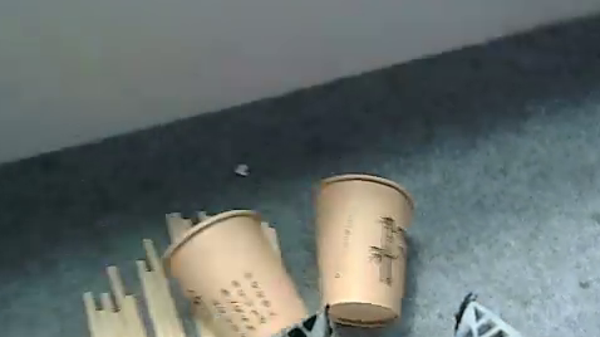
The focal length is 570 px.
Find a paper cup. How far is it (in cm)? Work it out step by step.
Position in the image: (363, 209)
Endpoints: (365, 175), (365, 326)
Size in the image = 326 - 175 = 151 px
True size ≈ 10.7 cm
Depth = focal length * true size / size in the image = 570 * 10.7 / 151 = 40.4 cm
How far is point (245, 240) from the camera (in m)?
0.38
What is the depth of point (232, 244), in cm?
37.0
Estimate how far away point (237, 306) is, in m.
0.36
